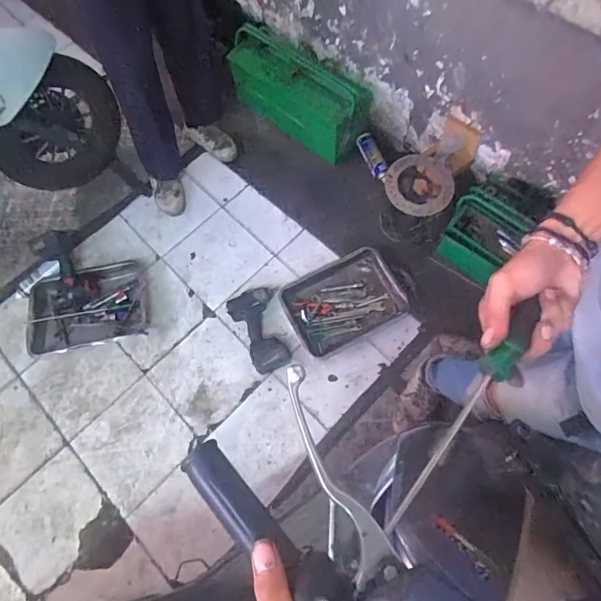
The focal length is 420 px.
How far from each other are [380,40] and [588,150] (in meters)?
0.770

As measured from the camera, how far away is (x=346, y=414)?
4.409 ft

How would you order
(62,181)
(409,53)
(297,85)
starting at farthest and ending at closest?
(62,181) → (297,85) → (409,53)

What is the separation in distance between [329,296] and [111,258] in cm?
81.1

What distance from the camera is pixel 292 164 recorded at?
1.592 m

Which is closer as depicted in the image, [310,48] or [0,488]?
[0,488]

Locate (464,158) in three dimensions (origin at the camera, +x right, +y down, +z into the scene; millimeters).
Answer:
(588, -510, 1437)

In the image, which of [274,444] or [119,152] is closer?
[274,444]

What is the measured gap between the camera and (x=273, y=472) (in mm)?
1300

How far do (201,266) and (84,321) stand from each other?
436 millimetres

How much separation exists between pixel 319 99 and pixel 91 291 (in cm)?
106.5

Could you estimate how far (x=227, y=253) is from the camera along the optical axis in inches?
61.24

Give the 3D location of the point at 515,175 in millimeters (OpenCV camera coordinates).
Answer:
(738, -432, 1378)

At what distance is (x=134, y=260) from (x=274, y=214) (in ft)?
1.804

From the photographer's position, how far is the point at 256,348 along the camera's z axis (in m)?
1.362

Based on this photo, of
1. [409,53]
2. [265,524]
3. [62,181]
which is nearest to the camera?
[265,524]

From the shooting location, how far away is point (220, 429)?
1352 mm

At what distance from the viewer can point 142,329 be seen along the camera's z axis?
1461mm

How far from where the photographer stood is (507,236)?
4.147 feet

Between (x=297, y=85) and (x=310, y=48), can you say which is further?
(x=310, y=48)

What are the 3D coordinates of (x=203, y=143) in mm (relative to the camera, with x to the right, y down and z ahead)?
(-385, -628, 1636)

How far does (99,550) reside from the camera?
1.275m

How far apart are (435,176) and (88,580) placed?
1.637 metres
